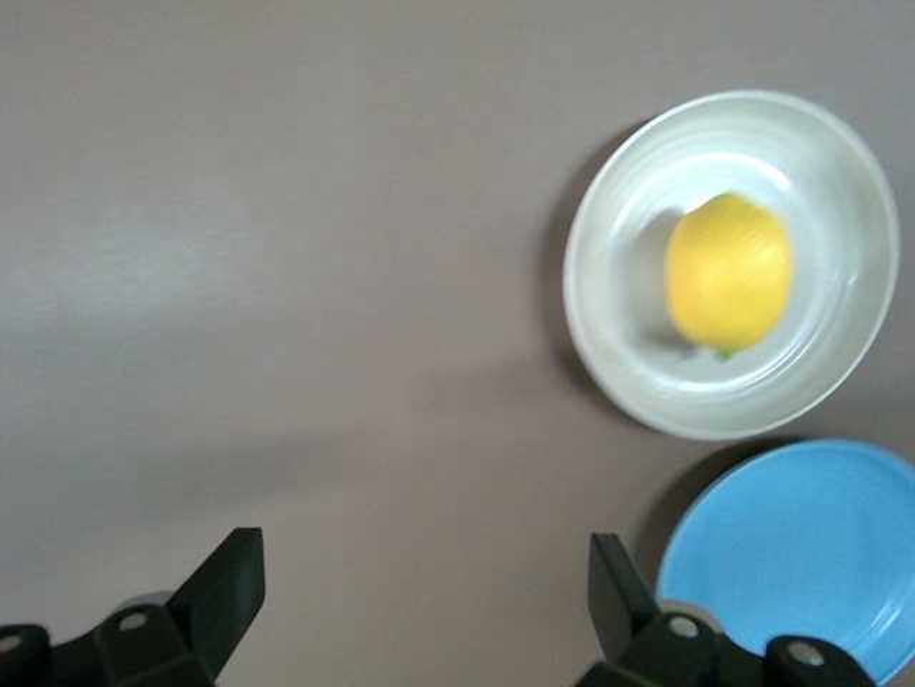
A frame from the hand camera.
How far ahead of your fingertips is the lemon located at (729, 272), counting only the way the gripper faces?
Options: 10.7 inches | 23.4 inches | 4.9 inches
4.9 inches
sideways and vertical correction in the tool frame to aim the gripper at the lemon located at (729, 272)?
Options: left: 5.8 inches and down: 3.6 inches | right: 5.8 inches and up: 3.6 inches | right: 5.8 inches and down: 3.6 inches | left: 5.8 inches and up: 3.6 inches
right: 5.8 inches and up: 3.6 inches
